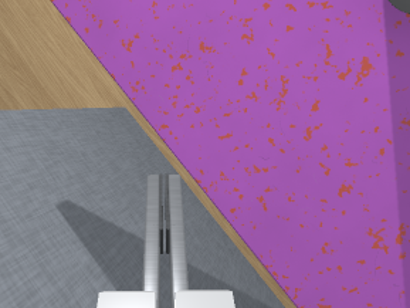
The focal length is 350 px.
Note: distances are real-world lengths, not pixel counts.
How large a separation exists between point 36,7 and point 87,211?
2.913 feet

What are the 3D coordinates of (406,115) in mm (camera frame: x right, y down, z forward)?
(152, -30, 287)

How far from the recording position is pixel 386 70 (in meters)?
0.285

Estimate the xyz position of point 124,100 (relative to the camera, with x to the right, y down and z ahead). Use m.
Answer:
(-0.271, -0.178, 1.114)

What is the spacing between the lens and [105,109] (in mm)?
974

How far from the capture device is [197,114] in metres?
0.321

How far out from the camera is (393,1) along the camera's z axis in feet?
0.883

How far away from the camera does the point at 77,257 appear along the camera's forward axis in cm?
52.6

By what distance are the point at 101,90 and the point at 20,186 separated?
26.17 inches

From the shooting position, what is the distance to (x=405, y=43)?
0.280 m

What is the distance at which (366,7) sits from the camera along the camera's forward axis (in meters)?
0.282

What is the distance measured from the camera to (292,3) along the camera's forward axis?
292 millimetres

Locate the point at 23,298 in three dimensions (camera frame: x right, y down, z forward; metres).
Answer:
(-0.226, 0.179, 0.410)

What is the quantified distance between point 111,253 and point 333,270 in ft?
1.319

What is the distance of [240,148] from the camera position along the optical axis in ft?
1.040
